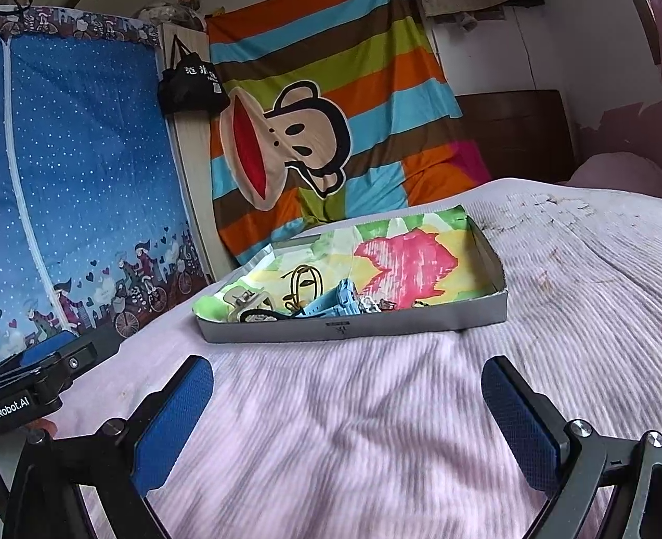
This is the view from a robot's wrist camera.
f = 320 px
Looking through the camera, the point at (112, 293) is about 86.4 centimetres away.
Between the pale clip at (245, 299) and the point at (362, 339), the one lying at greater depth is the pale clip at (245, 299).
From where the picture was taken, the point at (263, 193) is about 145.0 centimetres away.
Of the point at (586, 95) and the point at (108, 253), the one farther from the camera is the point at (586, 95).
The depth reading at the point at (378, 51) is 140.9 centimetres.
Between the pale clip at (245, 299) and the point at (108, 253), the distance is 82.2 centimetres.
